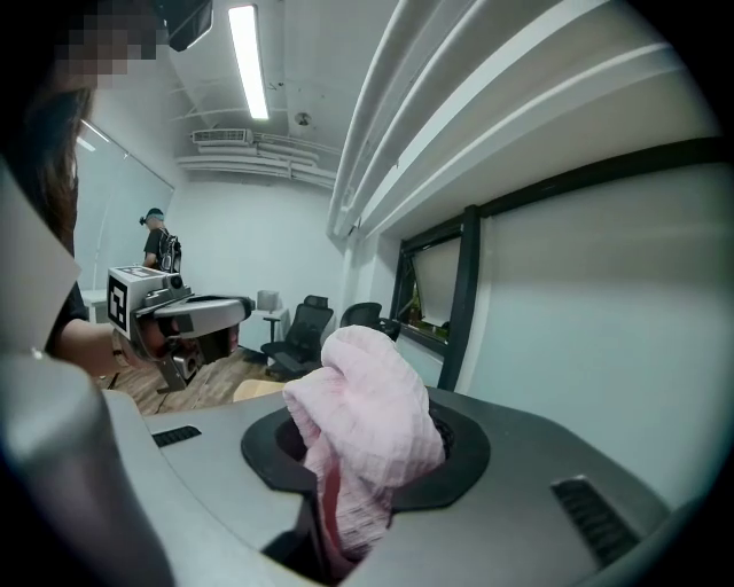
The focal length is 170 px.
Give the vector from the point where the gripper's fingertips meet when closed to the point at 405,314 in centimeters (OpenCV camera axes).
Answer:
(40.2, 15.9, 170.7)

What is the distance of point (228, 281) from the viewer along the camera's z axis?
2.194m

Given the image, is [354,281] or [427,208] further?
[354,281]

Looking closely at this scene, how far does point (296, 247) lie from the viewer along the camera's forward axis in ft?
8.227

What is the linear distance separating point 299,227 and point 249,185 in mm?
1155

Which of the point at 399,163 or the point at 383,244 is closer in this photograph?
the point at 399,163

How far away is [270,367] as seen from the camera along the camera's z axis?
5.996ft

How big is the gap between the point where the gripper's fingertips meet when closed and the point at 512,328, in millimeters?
935

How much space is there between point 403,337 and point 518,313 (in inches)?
42.77

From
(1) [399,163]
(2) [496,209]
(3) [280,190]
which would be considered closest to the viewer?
(2) [496,209]

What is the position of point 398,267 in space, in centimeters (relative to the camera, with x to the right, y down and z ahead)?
(32.1, -29.1, 181.1)

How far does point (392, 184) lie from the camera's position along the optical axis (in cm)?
119.5

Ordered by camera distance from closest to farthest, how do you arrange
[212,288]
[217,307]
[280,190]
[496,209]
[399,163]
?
1. [217,307]
2. [496,209]
3. [399,163]
4. [212,288]
5. [280,190]

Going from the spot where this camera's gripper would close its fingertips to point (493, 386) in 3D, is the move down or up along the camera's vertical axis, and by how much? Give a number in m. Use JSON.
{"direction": "down", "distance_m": 0.430}

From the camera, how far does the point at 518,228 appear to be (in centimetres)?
69.7

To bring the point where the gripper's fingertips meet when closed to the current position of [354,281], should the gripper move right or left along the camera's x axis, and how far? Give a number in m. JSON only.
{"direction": "left", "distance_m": 0.181}

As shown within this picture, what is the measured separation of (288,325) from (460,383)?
235.8 centimetres

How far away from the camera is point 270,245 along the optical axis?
237.5 cm

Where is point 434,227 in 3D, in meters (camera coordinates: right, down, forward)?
(0.532, -0.548, 1.300)

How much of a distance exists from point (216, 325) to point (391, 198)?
1552 mm

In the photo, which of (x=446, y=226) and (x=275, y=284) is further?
(x=275, y=284)

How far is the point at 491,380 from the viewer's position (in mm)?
750

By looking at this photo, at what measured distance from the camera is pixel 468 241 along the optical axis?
3.004 feet

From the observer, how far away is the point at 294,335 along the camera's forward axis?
6.893ft

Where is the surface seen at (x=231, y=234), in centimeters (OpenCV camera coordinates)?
(-210.1, -92.8, 215.5)

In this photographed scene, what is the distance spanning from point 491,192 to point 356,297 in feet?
6.173

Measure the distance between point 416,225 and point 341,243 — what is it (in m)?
1.624
